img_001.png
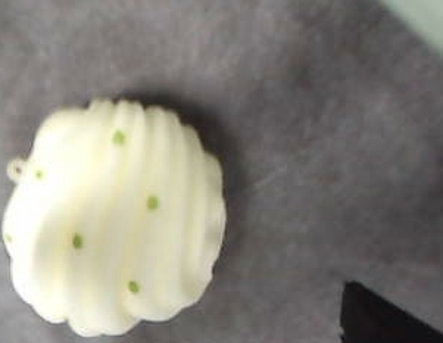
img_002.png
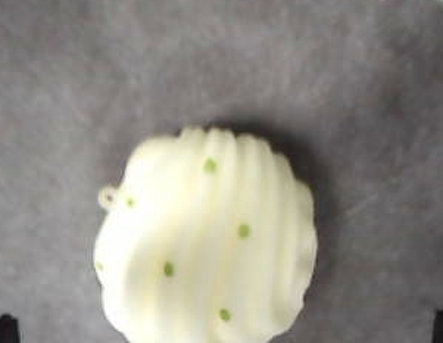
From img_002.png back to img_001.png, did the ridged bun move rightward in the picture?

no

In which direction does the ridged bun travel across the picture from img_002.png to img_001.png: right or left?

left

